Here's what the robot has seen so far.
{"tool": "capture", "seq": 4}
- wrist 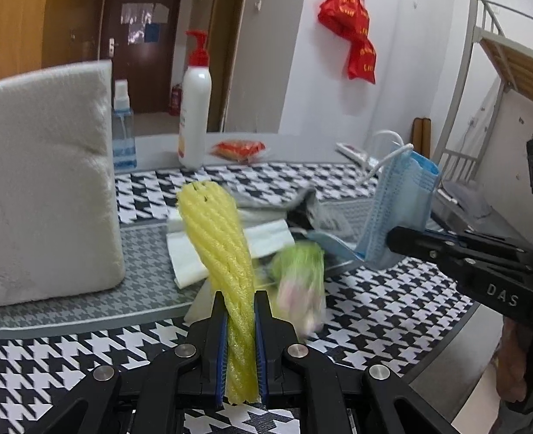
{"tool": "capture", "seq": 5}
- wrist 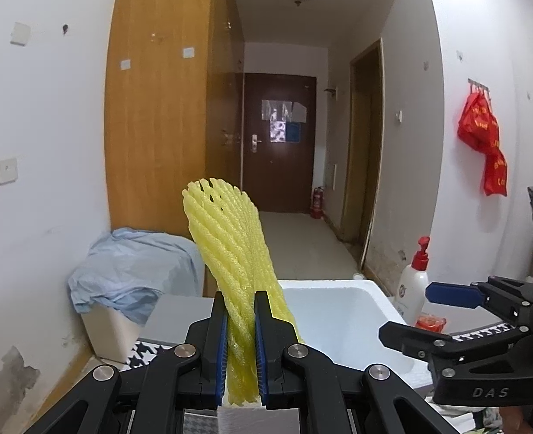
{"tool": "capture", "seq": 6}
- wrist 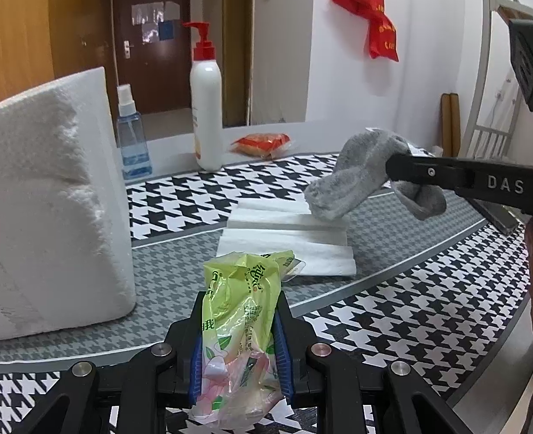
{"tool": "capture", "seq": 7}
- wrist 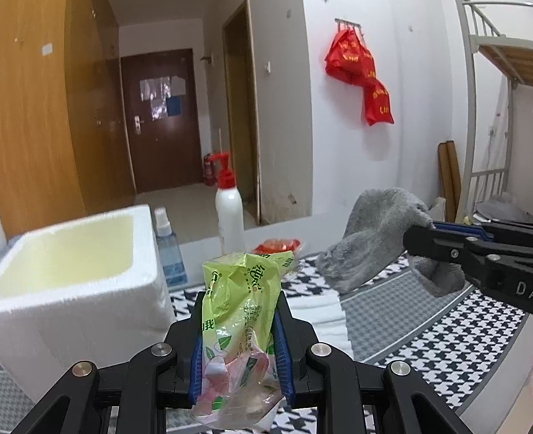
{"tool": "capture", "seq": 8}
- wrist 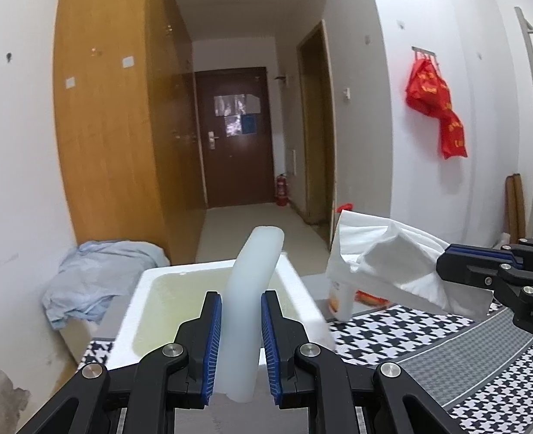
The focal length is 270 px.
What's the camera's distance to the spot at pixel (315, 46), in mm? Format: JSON {"result_mm": 2068}
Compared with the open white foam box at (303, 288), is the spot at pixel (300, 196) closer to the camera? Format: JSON {"result": false}
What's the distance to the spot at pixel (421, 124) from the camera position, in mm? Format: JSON {"result_mm": 1244}
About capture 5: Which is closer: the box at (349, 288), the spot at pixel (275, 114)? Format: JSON {"result": "box at (349, 288)"}
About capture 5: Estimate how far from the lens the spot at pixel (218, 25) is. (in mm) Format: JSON {"result_mm": 1268}
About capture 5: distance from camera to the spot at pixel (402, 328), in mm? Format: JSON {"result_mm": 141}
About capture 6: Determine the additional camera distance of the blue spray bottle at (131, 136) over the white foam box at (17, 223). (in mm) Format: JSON {"result_mm": 202}
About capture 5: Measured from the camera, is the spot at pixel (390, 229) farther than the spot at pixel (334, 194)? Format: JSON {"result": false}
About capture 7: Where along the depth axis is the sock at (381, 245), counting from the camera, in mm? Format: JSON {"result_mm": 168}
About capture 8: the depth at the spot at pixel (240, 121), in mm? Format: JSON {"result_mm": 3492}
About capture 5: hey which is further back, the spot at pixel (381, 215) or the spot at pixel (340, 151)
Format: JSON {"result": "spot at pixel (340, 151)"}
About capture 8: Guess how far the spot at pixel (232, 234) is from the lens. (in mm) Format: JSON {"result_mm": 2773}
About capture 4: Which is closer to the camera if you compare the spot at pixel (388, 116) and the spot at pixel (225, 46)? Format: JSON {"result": "spot at pixel (388, 116)"}
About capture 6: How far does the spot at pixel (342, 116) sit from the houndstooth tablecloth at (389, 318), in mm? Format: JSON {"result_mm": 1443}
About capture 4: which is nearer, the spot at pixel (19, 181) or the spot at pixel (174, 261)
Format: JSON {"result": "spot at pixel (19, 181)"}
